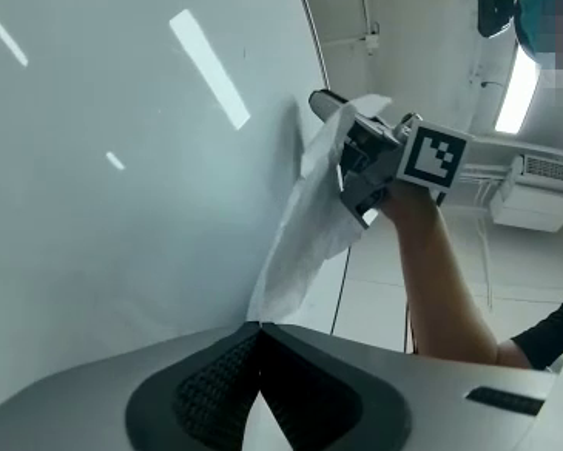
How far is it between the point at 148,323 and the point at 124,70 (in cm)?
13.9

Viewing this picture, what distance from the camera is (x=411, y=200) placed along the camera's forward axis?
10.18 inches

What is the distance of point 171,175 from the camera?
12.5 centimetres

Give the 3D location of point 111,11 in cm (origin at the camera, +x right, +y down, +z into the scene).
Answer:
(-7.9, -10.3, 6.8)

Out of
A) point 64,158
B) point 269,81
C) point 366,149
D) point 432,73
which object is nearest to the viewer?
point 64,158

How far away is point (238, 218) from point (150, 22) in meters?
0.15

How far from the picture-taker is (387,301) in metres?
2.14

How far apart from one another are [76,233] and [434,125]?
282 millimetres

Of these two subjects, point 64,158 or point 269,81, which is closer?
point 64,158

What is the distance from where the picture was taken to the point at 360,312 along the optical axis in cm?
215.1

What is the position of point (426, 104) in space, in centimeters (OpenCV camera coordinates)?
(128.8, -102.6, 174.0)

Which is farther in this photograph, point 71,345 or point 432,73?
point 432,73

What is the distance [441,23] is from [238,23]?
6.608 feet

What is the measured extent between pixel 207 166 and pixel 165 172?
0.120 feet

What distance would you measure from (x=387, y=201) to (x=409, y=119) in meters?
0.10

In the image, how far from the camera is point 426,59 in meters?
1.43

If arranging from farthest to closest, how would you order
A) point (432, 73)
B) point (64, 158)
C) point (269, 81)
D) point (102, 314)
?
point (432, 73) → point (269, 81) → point (102, 314) → point (64, 158)

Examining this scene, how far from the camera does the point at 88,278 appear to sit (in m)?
0.09

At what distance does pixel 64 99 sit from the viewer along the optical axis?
0.207 feet

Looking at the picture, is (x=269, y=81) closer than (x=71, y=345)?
No

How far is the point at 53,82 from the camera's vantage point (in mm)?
57

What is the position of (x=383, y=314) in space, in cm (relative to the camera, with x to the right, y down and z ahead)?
(96.2, 83.8, 208.9)

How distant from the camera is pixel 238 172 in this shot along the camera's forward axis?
18.7 cm
